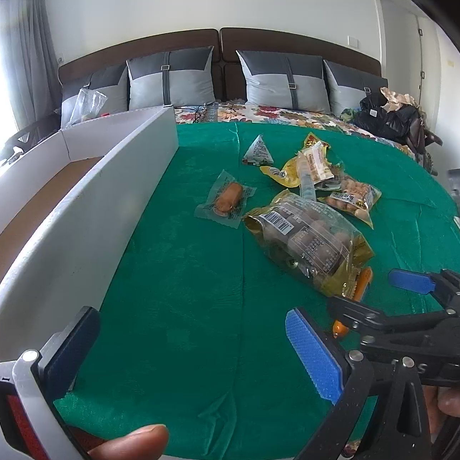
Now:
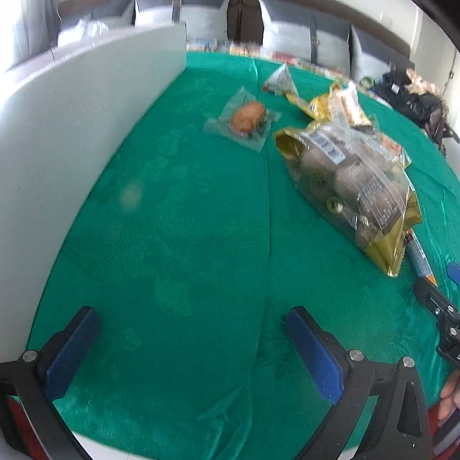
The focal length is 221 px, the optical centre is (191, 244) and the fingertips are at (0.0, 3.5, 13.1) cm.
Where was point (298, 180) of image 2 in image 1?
[264, 247]
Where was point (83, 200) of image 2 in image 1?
[112, 276]
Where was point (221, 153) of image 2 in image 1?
[208, 234]
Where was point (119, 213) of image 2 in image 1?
[138, 286]
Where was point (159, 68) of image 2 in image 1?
[156, 158]
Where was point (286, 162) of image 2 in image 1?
[254, 236]
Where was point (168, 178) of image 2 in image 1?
[170, 258]
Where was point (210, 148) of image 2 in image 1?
[199, 231]
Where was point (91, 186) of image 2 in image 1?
[116, 266]
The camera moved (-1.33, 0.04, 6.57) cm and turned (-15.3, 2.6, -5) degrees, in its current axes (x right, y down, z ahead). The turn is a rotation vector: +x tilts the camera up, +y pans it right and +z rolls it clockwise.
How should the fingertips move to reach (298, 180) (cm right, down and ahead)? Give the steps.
In image 1: (264, 247)
Lens distortion: too large to triangulate
Depth ≈ 14.7 cm
Right of the camera ≈ 8.0 cm
Down from the camera ≈ -4.9 cm
From the fingertips = (right, down, depth) − fingertips = (8.0, -4.9, 14.7) − (0.0, 3.5, 13.1) = (8.0, -8.4, 1.6) cm
Would closing now pinch that exact spot? no
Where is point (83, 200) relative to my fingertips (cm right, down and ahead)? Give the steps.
In image 1: (112, 276)
Lens distortion: too large to triangulate
Depth ≈ 14.7 cm
Right of the camera ≈ -8.0 cm
Down from the camera ≈ -3.3 cm
From the fingertips = (right, down, depth) − fingertips = (-8.0, -3.3, 14.7) − (0.0, 3.5, 13.1) = (-8.0, -6.8, 1.6) cm
Would closing now pinch that exact spot? no
